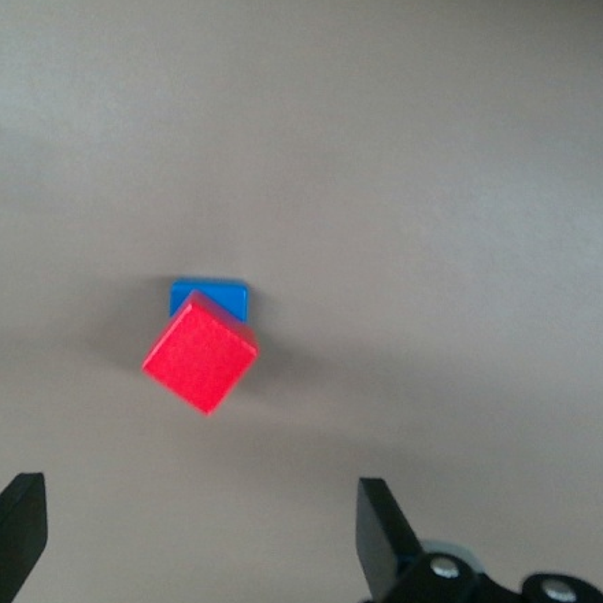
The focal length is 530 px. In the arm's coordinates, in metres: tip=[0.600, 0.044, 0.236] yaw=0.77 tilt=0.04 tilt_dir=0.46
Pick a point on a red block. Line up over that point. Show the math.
Red block: at (203, 352)
Going straight down, the gripper lands at: (212, 376)
Error right in the image ≈ -0.004 m
Error up in the image ≈ 0.013 m
Image right, in the arm's axes = (cos(yaw), sin(yaw)) = (cos(0.77), sin(0.77)) = (0.718, 0.696)
Image up, in the arm's axes = (-sin(yaw), cos(yaw)) = (-0.696, 0.718)
Move = error right × image right + error up × image up = -0.004 × (0.718, 0.696) + 0.013 × (-0.696, 0.718) = (-0.012, 0.007) m
Goal = tip + move = (0.600, 0.044) + (-0.012, 0.007) = (0.588, 0.051) m
Distance to move = √((-0.012)² + 0.007²) = 0.014 m
Lined up before moving (within 0.02 m)? 0.014 < 0.02, so yes
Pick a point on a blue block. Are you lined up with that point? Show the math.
Blue block: at (228, 293)
Going straight down, the gripper lands at: (212, 376)
Error right in the image ≈ 0.011 m
Error up in the image ≈ 0.038 m
Image right, in the arm's axes = (cos(yaw), sin(yaw)) = (cos(0.77), sin(0.77)) = (0.718, 0.696)
Image up, in the arm's axes = (-sin(yaw), cos(yaw)) = (-0.696, 0.718)
Move = error right × image right + error up × image up = 0.011 × (0.718, 0.696) + 0.038 × (-0.696, 0.718) = (-0.019, 0.035) m
Goal = tip + move = (0.600, 0.044) + (-0.019, 0.035) = (0.581, 0.079) m
Distance to move = √((-0.019)² + 0.035²) = 0.040 m
Lined up (within 0.02 m)? 0.040 ≥ 0.02, so no
